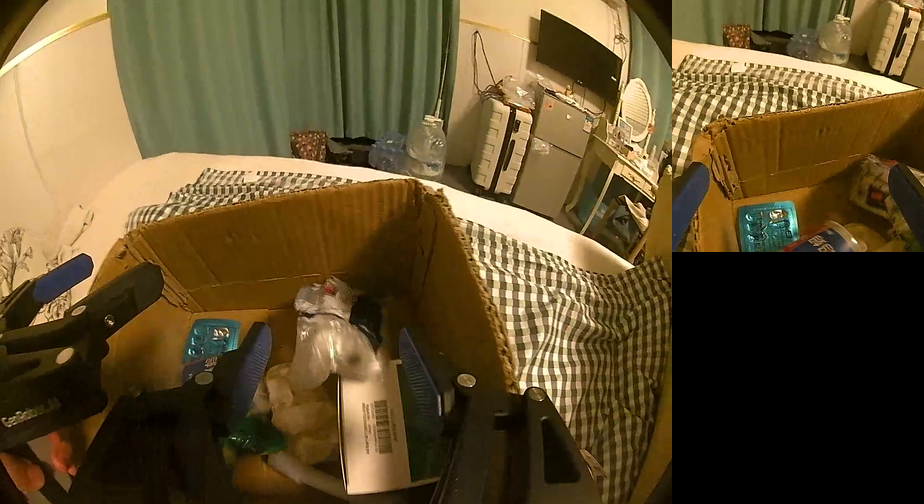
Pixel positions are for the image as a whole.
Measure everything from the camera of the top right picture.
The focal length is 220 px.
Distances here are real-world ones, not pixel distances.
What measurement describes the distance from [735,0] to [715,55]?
4.509ft

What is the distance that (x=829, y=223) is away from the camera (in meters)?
0.207

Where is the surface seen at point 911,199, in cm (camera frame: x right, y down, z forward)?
(5.1, 3.4, 8.6)

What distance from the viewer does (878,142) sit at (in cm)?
26.3

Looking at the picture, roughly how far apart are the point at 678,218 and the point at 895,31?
1690 mm

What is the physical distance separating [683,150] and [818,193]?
0.595ft

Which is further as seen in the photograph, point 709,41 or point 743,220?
point 709,41

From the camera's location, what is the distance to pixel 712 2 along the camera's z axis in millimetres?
1040

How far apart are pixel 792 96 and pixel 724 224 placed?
25.4cm

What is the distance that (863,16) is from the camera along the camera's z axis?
5.668 feet

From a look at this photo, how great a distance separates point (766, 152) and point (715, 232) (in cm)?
9.0

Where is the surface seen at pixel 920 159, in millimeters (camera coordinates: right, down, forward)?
(176, 53, 283)

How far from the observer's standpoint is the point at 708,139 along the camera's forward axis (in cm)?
15.3

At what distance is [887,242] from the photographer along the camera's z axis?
0.223 meters

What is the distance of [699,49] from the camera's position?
0.480m

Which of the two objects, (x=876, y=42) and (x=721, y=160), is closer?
(x=721, y=160)

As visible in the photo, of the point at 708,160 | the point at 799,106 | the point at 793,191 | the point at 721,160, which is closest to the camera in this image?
the point at 708,160

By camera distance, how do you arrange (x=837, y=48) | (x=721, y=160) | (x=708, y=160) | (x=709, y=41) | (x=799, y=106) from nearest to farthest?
(x=708, y=160), (x=721, y=160), (x=799, y=106), (x=709, y=41), (x=837, y=48)

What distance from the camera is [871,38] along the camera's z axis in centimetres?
170.8

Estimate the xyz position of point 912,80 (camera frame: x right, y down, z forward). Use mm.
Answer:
(971, -362, 1652)

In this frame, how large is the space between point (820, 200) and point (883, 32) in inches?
60.17

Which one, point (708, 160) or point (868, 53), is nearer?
point (708, 160)

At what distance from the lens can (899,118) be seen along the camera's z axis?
0.243m
